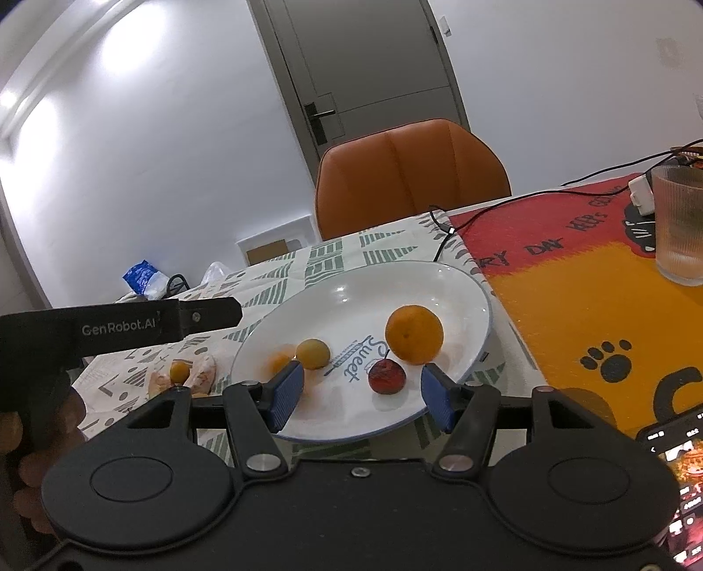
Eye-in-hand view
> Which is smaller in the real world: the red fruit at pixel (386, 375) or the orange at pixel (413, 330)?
the red fruit
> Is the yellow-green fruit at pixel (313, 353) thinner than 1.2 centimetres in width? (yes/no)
no
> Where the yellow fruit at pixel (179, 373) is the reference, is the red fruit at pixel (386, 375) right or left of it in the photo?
right
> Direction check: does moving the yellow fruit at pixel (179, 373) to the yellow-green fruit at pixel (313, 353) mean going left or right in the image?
right
